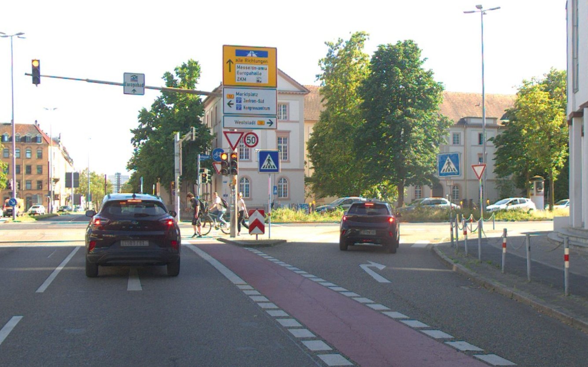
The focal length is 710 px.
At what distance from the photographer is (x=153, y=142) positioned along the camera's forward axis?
237ft

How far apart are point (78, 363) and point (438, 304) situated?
19.5ft

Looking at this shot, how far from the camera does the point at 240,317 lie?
30.4ft

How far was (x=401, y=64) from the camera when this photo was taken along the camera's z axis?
226ft

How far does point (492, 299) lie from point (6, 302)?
7.44m

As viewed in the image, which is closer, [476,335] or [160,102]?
[476,335]

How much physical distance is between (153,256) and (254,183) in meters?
61.3

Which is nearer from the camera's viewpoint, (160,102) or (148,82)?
(148,82)

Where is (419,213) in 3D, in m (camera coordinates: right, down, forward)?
(8.44, 1.91, 47.66)

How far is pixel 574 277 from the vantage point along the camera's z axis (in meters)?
13.6

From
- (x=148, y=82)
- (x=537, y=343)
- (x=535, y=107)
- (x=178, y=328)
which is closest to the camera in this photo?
(x=537, y=343)

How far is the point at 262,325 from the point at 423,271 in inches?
323

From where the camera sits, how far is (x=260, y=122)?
27.3 metres

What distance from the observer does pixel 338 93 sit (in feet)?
256

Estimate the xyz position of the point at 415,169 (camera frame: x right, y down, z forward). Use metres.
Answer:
(11.89, -1.28, 69.23)

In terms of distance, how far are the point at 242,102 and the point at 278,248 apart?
7.25m

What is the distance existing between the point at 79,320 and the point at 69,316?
1.14 feet

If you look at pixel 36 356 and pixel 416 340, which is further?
pixel 416 340

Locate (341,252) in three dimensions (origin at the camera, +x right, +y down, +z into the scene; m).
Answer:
(1.39, 1.96, 20.94)

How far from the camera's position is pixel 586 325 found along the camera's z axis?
8959mm

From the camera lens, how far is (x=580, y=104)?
849 inches

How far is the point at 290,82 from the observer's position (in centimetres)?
7575

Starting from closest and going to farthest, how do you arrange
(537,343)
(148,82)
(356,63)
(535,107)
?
(537,343)
(148,82)
(535,107)
(356,63)
